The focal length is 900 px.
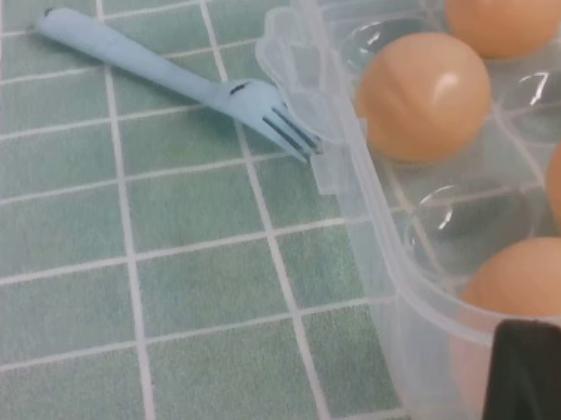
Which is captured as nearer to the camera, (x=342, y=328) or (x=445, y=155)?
(x=342, y=328)

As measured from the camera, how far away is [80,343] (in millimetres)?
275

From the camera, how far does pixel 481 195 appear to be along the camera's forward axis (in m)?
0.312

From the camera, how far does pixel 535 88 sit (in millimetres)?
353

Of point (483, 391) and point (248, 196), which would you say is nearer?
point (483, 391)

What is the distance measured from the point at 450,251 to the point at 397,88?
0.181 feet

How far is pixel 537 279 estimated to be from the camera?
228mm

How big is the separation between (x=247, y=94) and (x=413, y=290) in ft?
0.511

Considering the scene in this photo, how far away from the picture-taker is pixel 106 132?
350 mm

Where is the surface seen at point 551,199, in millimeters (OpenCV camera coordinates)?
(80, -3, 276)

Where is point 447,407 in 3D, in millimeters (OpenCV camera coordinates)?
(41, 49, 229)

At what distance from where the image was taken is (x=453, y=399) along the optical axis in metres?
0.223

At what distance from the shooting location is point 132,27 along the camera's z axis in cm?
40.7

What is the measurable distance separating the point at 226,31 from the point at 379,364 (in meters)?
0.192

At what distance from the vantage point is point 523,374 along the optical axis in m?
0.102

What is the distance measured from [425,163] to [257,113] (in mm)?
65

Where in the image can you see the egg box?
[342,52]

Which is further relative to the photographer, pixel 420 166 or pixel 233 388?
pixel 420 166
